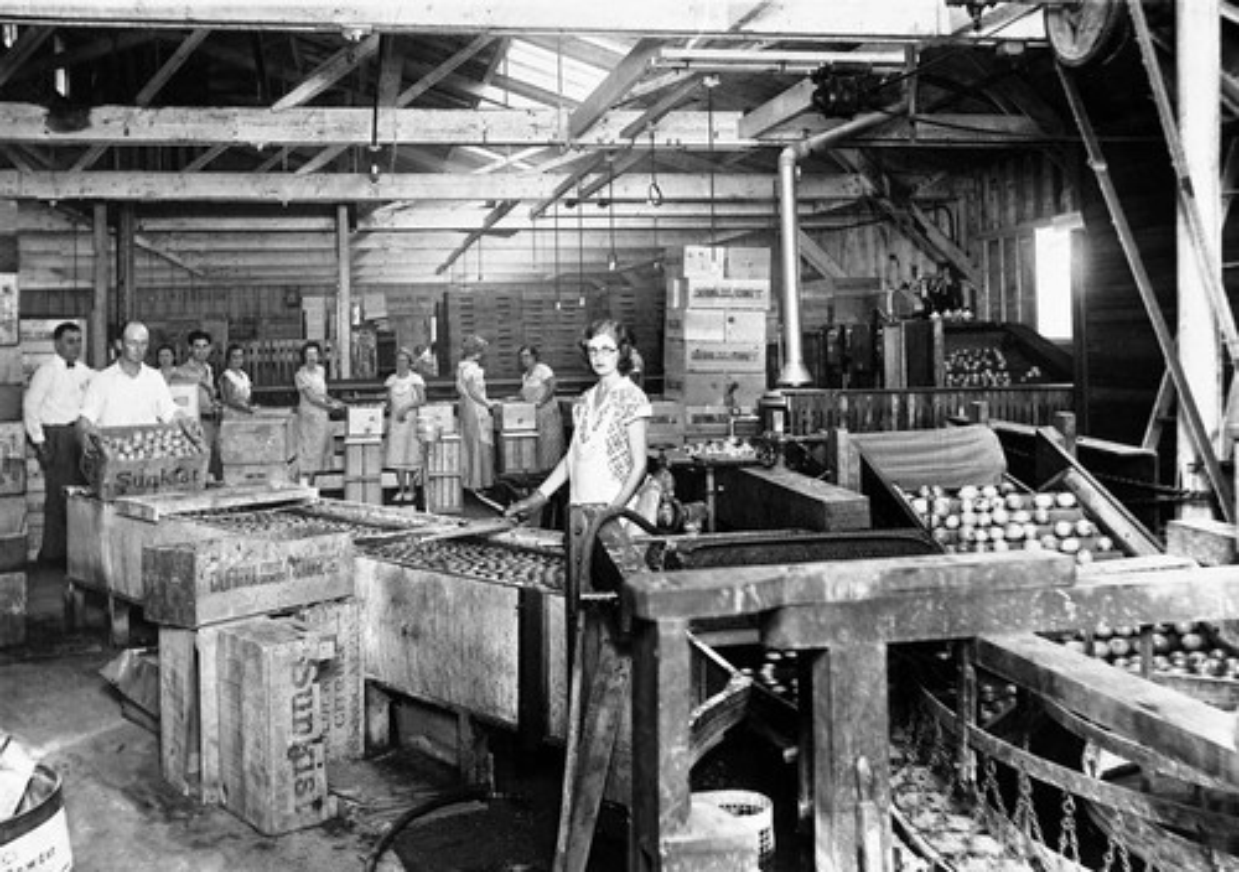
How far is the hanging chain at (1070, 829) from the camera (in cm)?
224.6
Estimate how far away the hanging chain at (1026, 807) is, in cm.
238.3
